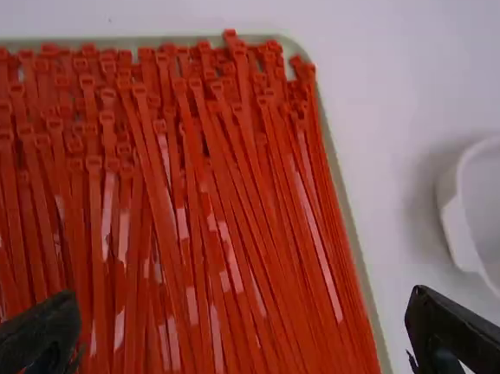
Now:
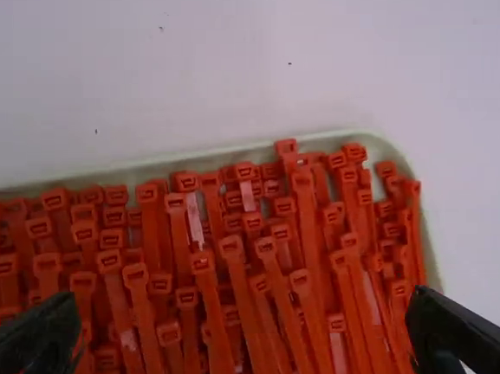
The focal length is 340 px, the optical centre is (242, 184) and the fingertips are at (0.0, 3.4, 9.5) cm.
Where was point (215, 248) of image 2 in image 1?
[186, 87]
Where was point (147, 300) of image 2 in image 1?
[147, 106]
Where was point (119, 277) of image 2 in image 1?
[129, 93]
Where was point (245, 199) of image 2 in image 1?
[204, 63]
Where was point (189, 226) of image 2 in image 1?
[170, 73]
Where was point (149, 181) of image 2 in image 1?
[145, 48]
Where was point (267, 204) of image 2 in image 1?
[218, 70]
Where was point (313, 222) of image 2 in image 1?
[246, 77]
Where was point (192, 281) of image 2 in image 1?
[173, 102]
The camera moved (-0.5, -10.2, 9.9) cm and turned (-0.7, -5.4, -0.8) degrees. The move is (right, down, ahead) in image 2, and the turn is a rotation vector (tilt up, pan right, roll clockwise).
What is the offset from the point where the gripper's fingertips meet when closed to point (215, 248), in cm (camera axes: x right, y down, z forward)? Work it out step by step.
Same point in image 1: (186, 87)
Lens distortion: small
Corrected for the turn = (186, 87) rotated by (0.7, 5.4, 0.8) degrees = (220, 83)
Parallax in y = 83 - 248 = -165 px
Pixels from centre = 83 - 184 = -101 px
Depth = (focal length * move down - pixels from centre * move ahead) / parallax = (340 * (-10.2) - (-101) * 9.9) / (-165) = (-3468 - (-999.9)) / (-165) = -2468.1 / (-165) = 15.0 cm
Right of the camera = (x - centre x) * depth / focal length = (215 - 242) * 15.0 / 340 = -1.2 cm
Down from the camera = (y - centre y) * depth / focal length = (248 - 184) * 15.0 / 340 = 2.8 cm
From the fingertips = (right, down, depth) - fingertips = (-1.2, 2.8, 15.0) - (0.0, 3.4, 9.5) = (-1.2, -0.6, 5.5) cm
Between the fingers? no
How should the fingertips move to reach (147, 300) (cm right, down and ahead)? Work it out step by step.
Same point in image 1: (147, 106)
Lens distortion: small
Corrected for the turn = (147, 106) rotated by (0.7, 5.4, 0.8) degrees = (182, 102)
Parallax in y = 102 - 300 = -198 px
Pixels from centre = 102 - 184 = -82 px
Depth = (focal length * move down - pixels from centre * move ahead) / parallax = (340 * (-10.2) - (-82) * 9.9) / (-198) = (-3468 - (-811.8)) / (-198) = -2656.2 / (-198) = 13.4 cm
Right of the camera = (x - centre x) * depth / focal length = (147 - 242) * 13.4 / 340 = -3.7 cm
Down from the camera = (y - centre y) * depth / focal length = (300 - 184) * 13.4 / 340 = 4.6 cm
From the fingertips = (right, down, depth) - fingertips = (-3.7, 4.6, 13.4) - (0.0, 3.4, 9.5) = (-3.7, 1.2, 3.9) cm
Between the fingers? no
